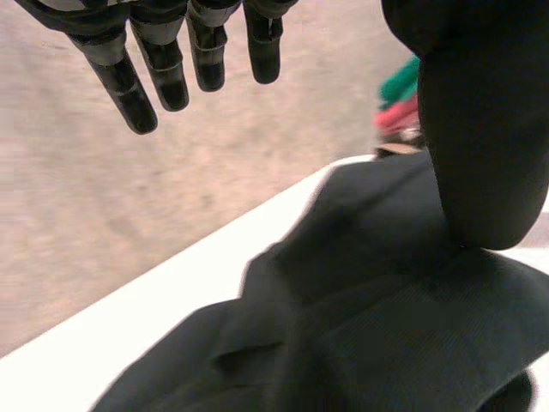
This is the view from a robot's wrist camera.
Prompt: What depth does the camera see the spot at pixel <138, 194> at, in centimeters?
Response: 66 cm

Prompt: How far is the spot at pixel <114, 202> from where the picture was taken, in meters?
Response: 0.63 m

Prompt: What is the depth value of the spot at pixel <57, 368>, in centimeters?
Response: 43 cm

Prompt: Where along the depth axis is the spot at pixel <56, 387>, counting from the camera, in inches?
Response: 15 in

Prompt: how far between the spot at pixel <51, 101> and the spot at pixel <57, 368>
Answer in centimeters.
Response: 42 cm

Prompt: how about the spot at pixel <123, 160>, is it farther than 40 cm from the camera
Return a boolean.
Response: true

